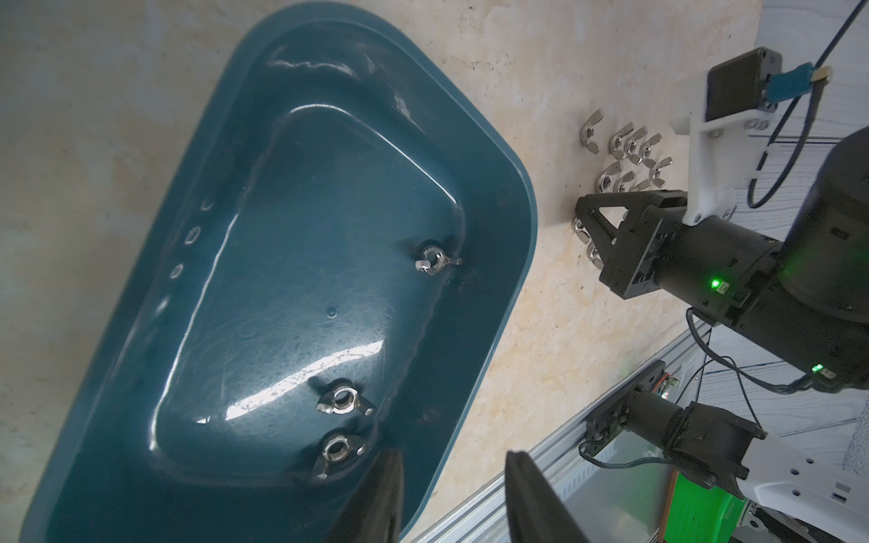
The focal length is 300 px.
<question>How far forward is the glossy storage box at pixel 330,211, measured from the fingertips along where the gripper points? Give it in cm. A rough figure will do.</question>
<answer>12 centimeters.</answer>
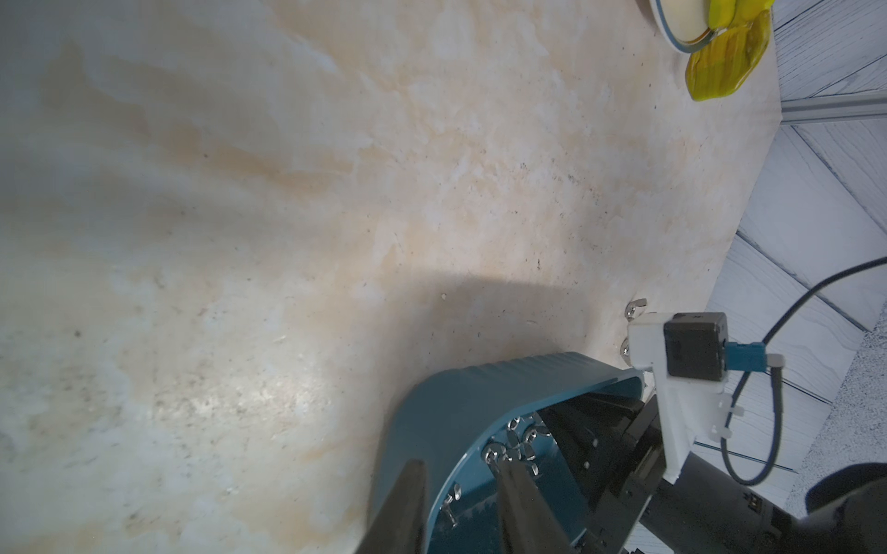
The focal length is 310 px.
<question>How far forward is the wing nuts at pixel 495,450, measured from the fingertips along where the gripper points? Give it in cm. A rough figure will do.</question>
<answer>11 centimeters.</answer>
